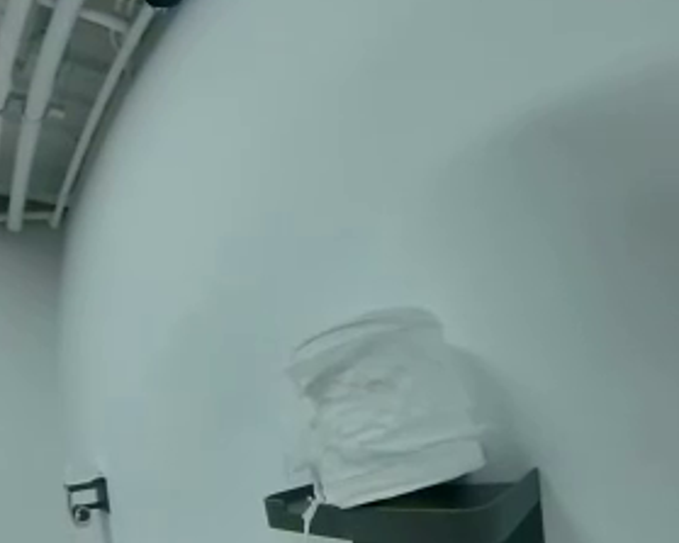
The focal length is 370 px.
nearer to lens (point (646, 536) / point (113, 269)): point (646, 536)
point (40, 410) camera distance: 155.3 centimetres
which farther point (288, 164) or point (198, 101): point (198, 101)
